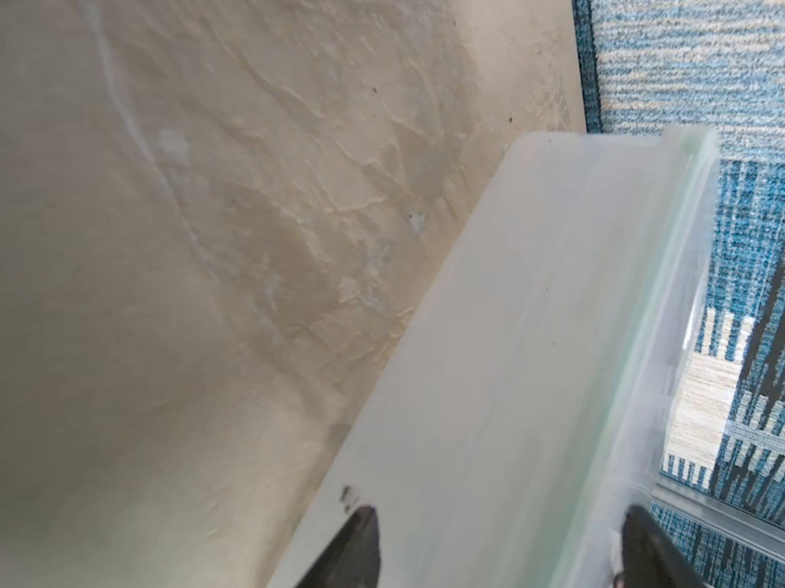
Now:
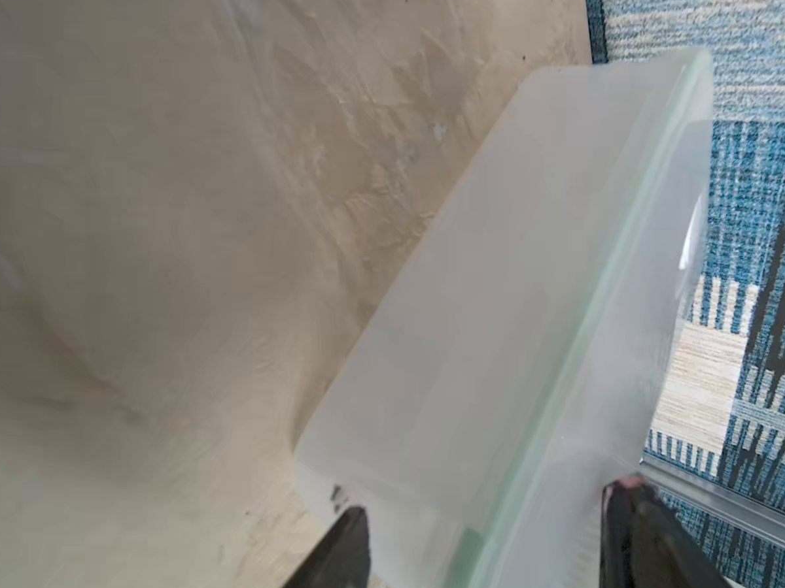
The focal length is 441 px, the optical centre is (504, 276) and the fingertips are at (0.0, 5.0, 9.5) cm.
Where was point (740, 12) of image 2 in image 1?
[740, 53]
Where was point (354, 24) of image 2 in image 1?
[311, 131]
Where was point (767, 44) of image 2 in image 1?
[768, 87]
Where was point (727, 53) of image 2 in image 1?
[726, 94]
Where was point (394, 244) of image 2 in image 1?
[368, 354]
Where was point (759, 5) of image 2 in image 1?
[761, 47]
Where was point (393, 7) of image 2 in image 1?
[358, 101]
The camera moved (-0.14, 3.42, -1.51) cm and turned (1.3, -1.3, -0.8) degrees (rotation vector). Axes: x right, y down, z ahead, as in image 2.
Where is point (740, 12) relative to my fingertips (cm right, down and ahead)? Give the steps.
In image 1: (740, 53)
Lens distortion: small
With the camera's turn undone = (740, 53) rotated by (-1.3, 1.3, 0.8) degrees = (753, 66)
Parallax in y = 66 - 12 = 54 px
Pixels from centre = 66 - 276 = -210 px
Depth = (focal length * move down - pixels from centre * move ahead) / parallax = (441 * 3.42 - (-210) * (-1.51)) / 54 = (1508.22 - 317.1) / 54 = 1191.12 / 54 = 22.1 cm
Right of the camera ≈ 12.0 cm
Down from the camera ≈ -12.5 cm
Offset = (right, down, depth) - fingertips = (12.0, -12.5, 22.1) - (0.0, 5.0, 9.5) = (12.0, -17.5, 12.6) cm
If I closed now, would that point be between the fingertips? no
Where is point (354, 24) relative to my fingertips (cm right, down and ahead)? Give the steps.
In image 1: (311, 131)
Lens distortion: small
With the camera's turn undone = (311, 131) rotated by (-1.3, 1.3, 0.8) degrees = (326, 141)
Parallax in y = 141 - 24 = 117 px
Pixels from centre = 141 - 276 = -135 px
Depth = (focal length * move down - pixels from centre * move ahead) / parallax = (441 * 3.42 - (-135) * (-1.51)) / 117 = (1508.22 - 203.85) / 117 = 1304.37 / 117 = 11.1 cm
Right of the camera ≈ -3.8 cm
Down from the camera ≈ -5.9 cm
Offset = (right, down, depth) - fingertips = (-3.8, -5.9, 11.1) - (0.0, 5.0, 9.5) = (-3.8, -10.9, 1.6) cm
If I closed now, would that point be between the fingertips? no
